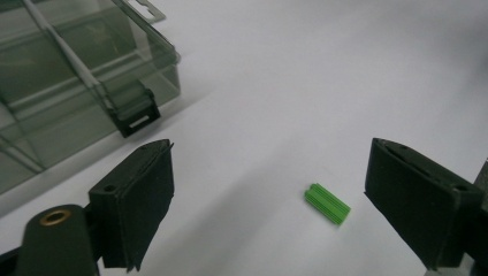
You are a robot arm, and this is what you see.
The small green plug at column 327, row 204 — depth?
The camera's distance to the small green plug at column 327, row 204 comes out to 14.3 cm.

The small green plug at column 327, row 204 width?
Side to side, the width of the small green plug at column 327, row 204 is about 1.2 cm.

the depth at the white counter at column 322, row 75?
By my estimate, the white counter at column 322, row 75 is 21.1 cm from the camera.

